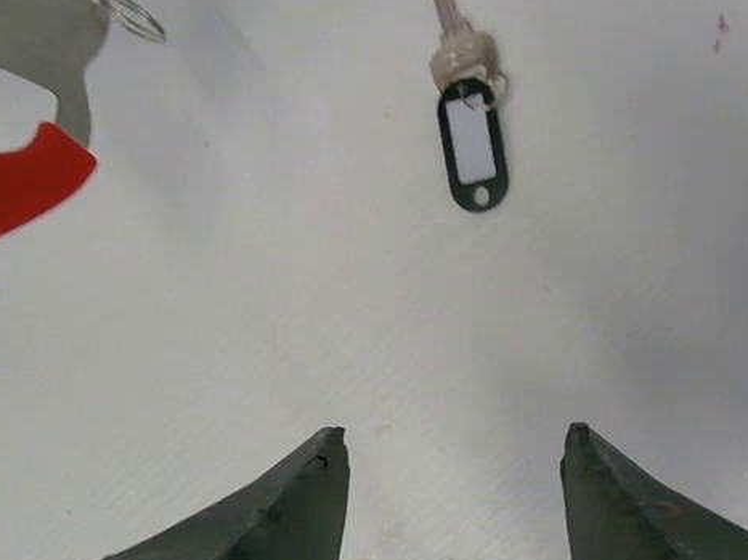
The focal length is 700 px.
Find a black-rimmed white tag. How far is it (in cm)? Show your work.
Position in the image: (471, 127)
Edges: (462, 81), (483, 211)
Size in the image = sqrt((483 - 462)^2 + (211 - 81)^2) = 132 px
Real size ≈ 4.8 cm
Depth = focal length * real size / size in the image = 700 * 4.8 / 132 = 25.5 cm
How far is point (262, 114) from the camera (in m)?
0.28
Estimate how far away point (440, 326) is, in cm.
26.2
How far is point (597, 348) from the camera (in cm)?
24.4
